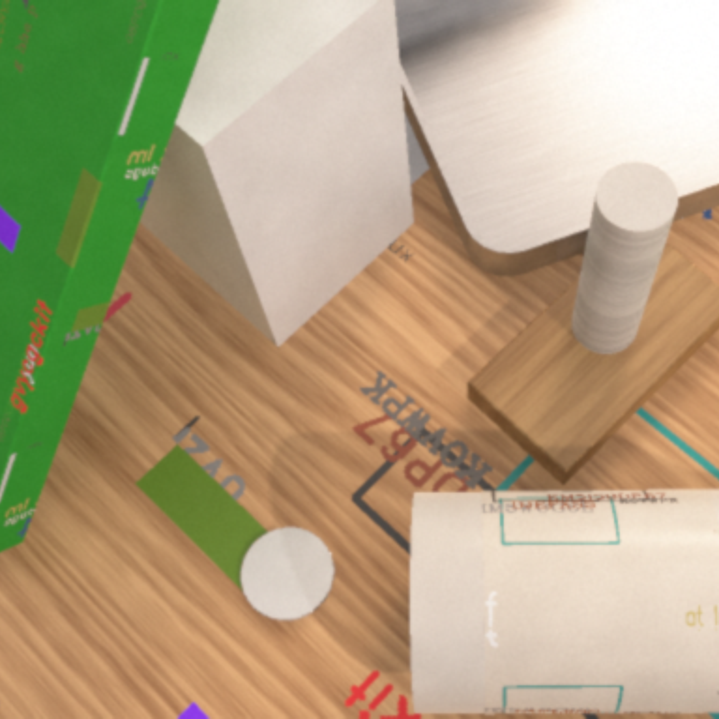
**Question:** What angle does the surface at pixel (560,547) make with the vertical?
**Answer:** 76°.

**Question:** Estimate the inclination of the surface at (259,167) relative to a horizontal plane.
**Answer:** 90°.

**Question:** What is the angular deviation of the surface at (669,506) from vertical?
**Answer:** 47°.

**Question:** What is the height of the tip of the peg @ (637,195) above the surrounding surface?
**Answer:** 2.4 inches.

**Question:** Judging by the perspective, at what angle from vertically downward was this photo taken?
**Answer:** 25°.

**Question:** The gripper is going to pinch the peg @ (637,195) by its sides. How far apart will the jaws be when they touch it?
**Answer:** 0.7 inches.

